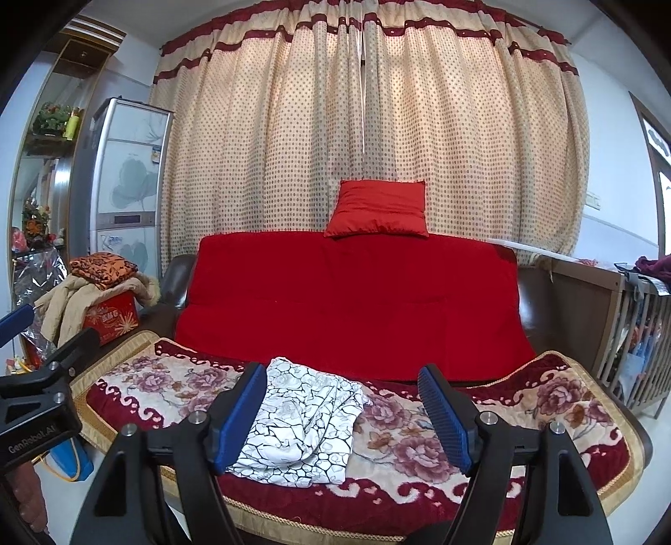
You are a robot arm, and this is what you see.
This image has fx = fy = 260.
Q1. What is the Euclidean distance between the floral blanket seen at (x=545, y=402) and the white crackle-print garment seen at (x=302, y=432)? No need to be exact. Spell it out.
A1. Six hundred twenty-four millimetres.

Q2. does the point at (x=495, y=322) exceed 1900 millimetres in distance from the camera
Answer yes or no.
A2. No.

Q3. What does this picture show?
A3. It shows a gripper's view of a sofa with a floral cover and a crumpled white and black cloth on it, in a room with large patterned curtains.

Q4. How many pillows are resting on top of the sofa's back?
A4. One

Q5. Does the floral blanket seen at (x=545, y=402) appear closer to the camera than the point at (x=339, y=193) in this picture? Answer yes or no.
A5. Yes.

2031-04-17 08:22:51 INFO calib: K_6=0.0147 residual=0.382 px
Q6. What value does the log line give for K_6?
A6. 0.0147

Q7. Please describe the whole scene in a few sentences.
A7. A sofa with a red-covered back stands in front of tall beige patterned curtains, and a floral cover is spread over its seat with a white and black cloth lying on top. A fridge and shelves are on the left, and a slatted crib-like frame is on the right. Black gripper jaws with blue pads reach in from the bottom of the view.

